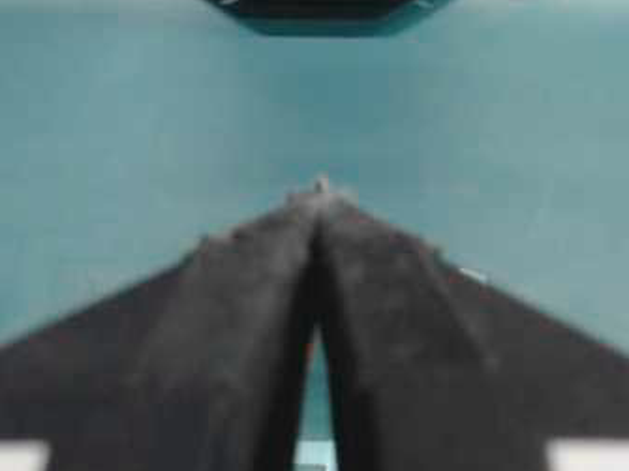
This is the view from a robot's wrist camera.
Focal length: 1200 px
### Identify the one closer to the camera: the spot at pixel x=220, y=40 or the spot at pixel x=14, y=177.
The spot at pixel x=14, y=177

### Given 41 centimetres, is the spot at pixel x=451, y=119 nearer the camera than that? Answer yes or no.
No

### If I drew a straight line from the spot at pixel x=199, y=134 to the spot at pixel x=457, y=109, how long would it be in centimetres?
14.9 centimetres

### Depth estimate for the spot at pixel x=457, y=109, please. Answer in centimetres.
69.0 centimetres

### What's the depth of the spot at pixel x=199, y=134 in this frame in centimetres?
66.8 centimetres

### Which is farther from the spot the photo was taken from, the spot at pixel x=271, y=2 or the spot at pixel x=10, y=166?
The spot at pixel x=271, y=2

